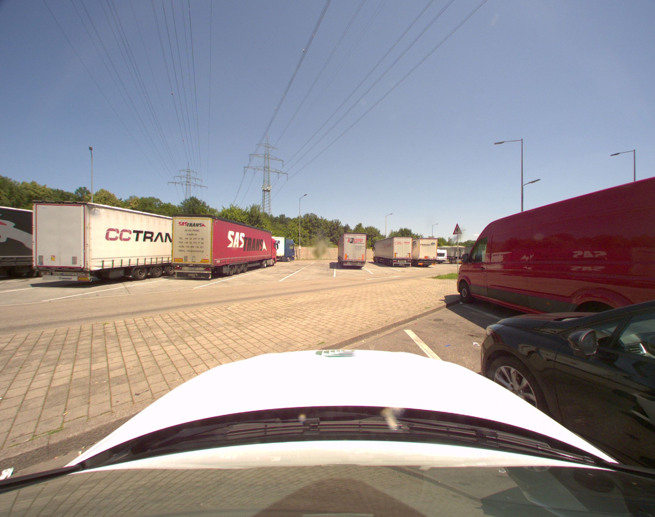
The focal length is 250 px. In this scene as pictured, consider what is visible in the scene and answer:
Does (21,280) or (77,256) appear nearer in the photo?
(77,256)

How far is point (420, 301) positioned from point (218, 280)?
12759 mm

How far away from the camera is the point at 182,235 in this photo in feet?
49.3

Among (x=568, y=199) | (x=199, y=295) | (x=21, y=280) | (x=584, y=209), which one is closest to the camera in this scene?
(x=584, y=209)

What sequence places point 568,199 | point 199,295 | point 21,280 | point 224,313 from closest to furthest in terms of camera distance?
point 568,199 → point 224,313 → point 199,295 → point 21,280

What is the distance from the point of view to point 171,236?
48.3 feet

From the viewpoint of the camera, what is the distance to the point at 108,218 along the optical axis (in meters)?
12.4

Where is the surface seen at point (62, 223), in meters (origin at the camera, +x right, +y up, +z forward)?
(-12.58, 1.56, 11.41)

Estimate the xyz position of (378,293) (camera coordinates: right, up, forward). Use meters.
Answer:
(1.76, -1.36, 9.20)

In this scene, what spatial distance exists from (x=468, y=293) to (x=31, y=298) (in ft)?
52.5

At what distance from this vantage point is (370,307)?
22.3 feet

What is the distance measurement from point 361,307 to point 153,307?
20.6ft

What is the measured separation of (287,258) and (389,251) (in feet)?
55.8

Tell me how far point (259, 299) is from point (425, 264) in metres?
29.3

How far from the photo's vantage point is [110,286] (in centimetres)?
1228

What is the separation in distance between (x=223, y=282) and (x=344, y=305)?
33.4 feet

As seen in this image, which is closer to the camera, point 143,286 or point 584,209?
point 584,209

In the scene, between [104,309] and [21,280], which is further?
[21,280]

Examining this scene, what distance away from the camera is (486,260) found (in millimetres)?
6799

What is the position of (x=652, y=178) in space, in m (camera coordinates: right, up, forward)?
(4.07, 0.99, 3.12)

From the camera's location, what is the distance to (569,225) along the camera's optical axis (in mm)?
4219

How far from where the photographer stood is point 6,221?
13.4 m

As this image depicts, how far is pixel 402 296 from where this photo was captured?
28.4 feet
